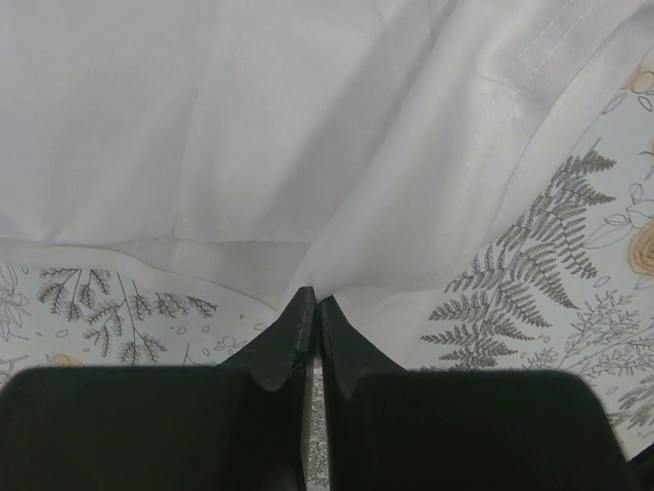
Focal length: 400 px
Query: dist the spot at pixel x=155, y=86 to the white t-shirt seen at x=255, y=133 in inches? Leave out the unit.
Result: 1.9
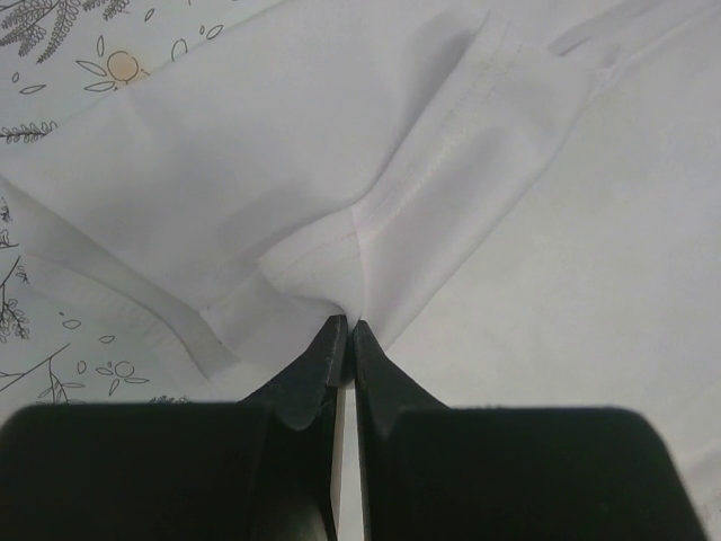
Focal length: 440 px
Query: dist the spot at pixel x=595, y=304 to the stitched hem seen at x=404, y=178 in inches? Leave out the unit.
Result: 4.9
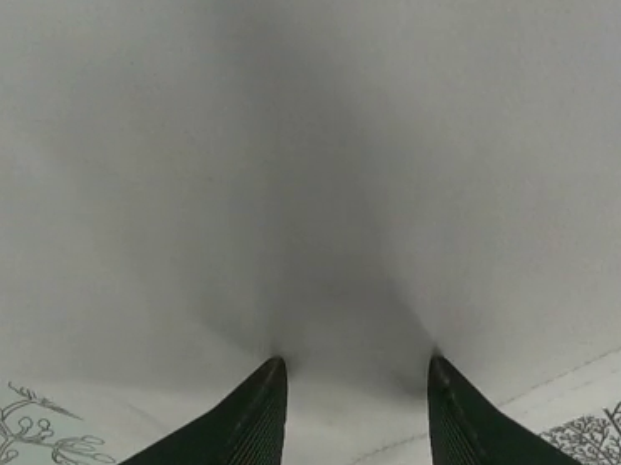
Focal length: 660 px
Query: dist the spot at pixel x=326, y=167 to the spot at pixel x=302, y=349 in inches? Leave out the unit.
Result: 1.9
